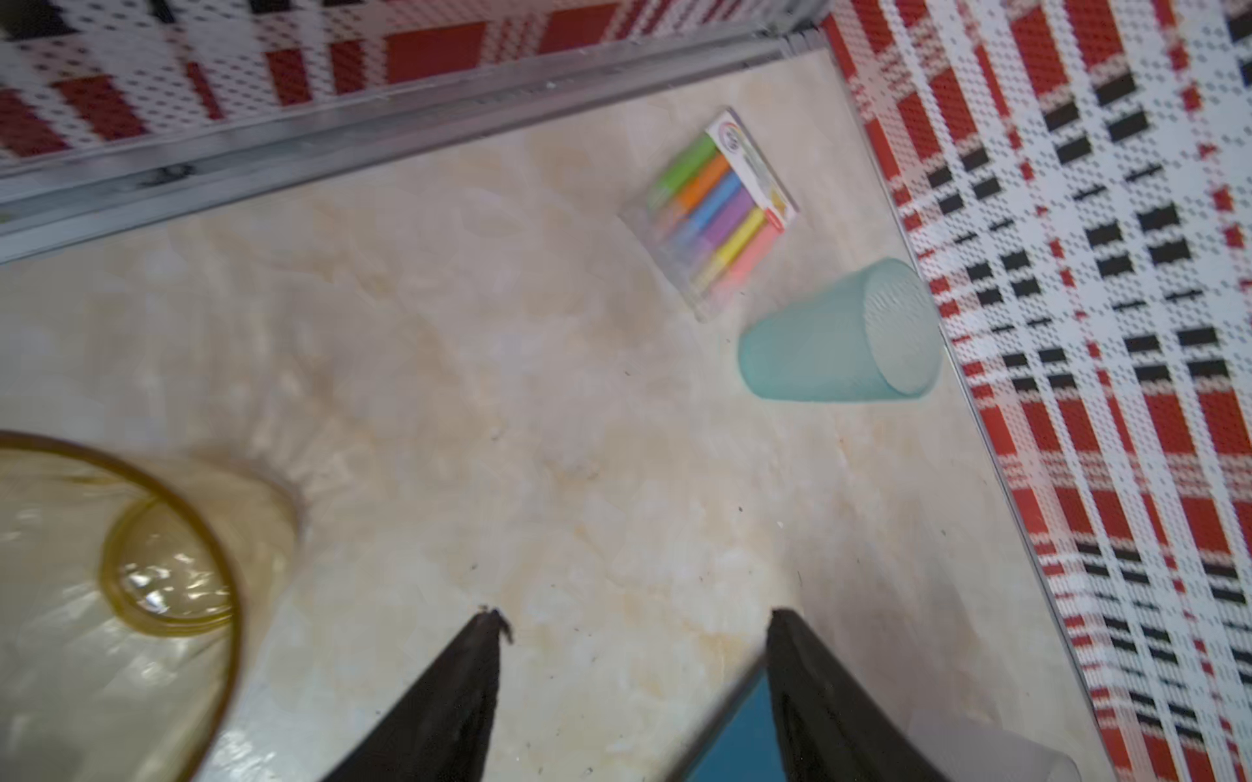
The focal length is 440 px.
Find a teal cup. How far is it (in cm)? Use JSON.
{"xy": [849, 346], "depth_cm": 24.9}
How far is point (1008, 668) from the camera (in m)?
0.489
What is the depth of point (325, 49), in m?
0.239
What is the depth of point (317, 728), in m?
0.201
